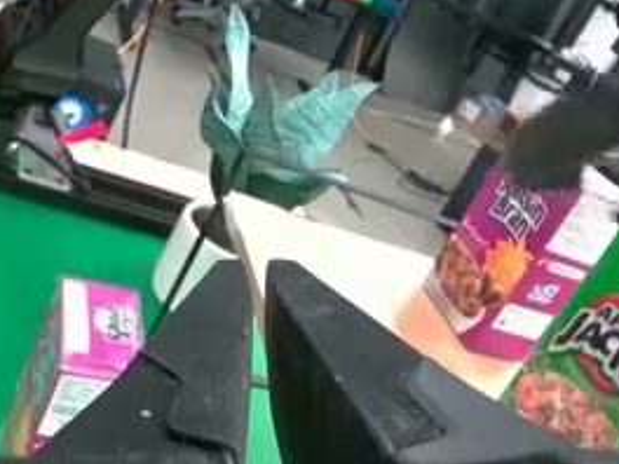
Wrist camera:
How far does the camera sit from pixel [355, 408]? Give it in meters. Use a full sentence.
Pixel [355, 408] sits 0.069 m from the camera.

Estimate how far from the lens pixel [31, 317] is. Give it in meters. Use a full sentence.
Relative to the camera, pixel [31, 317] sits at a depth of 0.541 m.

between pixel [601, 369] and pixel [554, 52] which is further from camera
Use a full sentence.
Of the pair pixel [601, 369] and pixel [554, 52], the one farther out is pixel [554, 52].

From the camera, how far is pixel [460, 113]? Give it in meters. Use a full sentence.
Along the camera's viewing axis, pixel [460, 113] is 5.377 m out.

